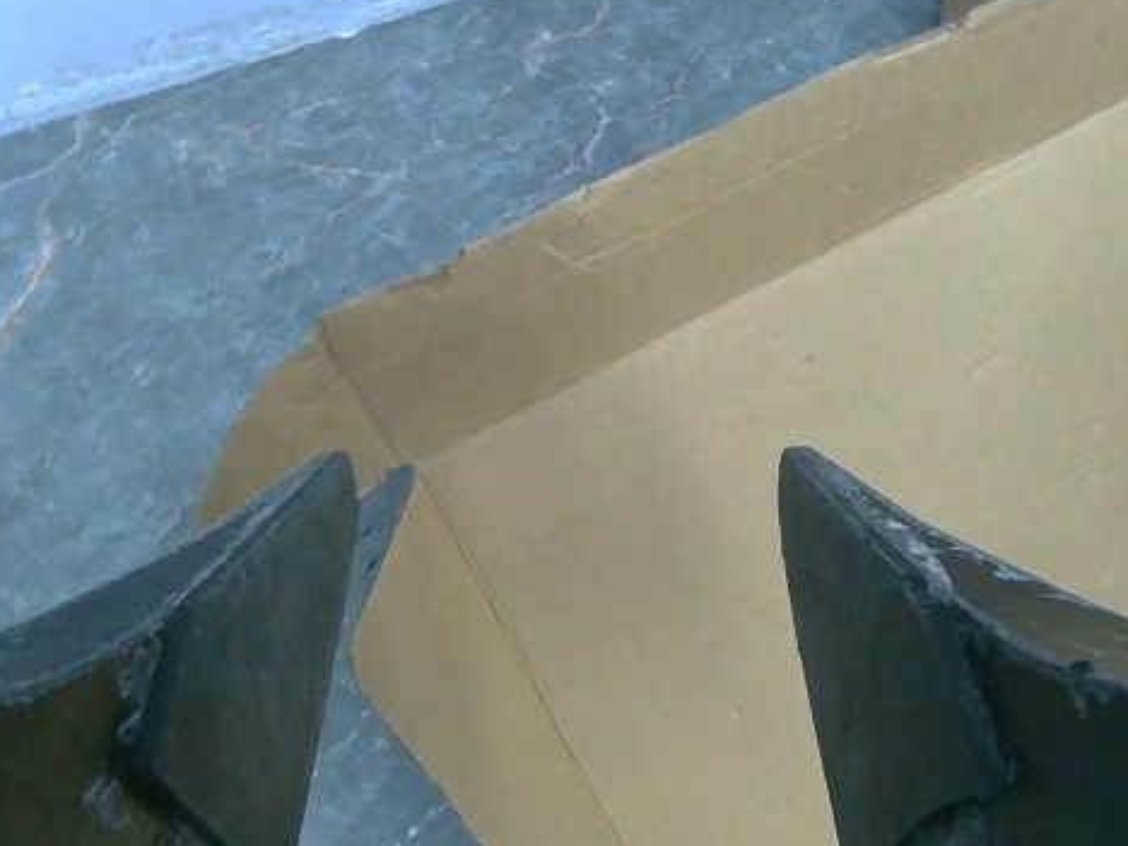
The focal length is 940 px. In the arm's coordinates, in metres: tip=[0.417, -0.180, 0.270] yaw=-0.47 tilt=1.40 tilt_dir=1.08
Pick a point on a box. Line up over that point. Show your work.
Box: at (1001, 266)
Going straight down, the gripper lands at: (503, 633)
Gap right in the image ≈ 0.135 m
Gap up in the image ≈ 0.096 m
Image right, in the arm's axes = (cos(yaw), sin(yaw)) = (cos(-0.47), sin(-0.47)) = (0.892, -0.453)
Image up, in the arm's axes = (-sin(yaw), cos(yaw)) = (0.453, 0.892)
Move = gap right * image right + gap up * image up = 0.135 * (0.892, -0.453) + 0.096 * (0.453, 0.892) = (0.164, 0.024) m
Goal = tip + move = (0.417, -0.180) + (0.164, 0.024) = (0.581, -0.156) m
Length of the move = sqrt(0.164^2 + 0.024^2) = 0.166 m
Lined up to begin with (within 0.02 m)? 0.166 >= 0.02, so no
